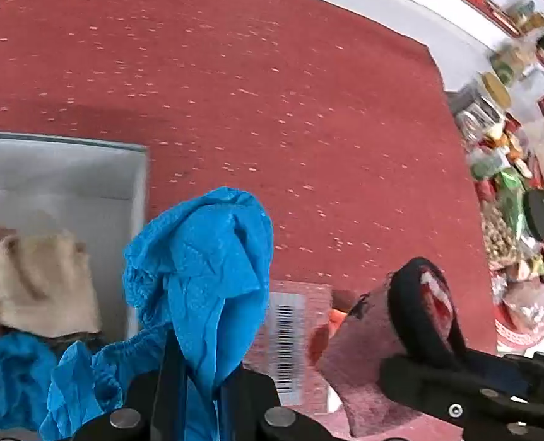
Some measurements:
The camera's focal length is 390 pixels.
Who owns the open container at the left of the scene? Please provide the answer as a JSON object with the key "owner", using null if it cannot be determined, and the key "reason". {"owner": null, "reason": "The owner of the container cannot be determined from the photo."}
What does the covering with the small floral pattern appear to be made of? Fabric, it appears
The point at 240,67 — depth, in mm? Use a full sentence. From the lens, the point at 240,67 is about 445 millimeters away.
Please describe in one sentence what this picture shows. The picture shows a robotic gripper above a red surface patterned with small flowers, with crumpled blue material, an open container at the left and a cluttered assortment of items at the upper right.
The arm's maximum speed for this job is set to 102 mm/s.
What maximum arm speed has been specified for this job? 102 mm/s
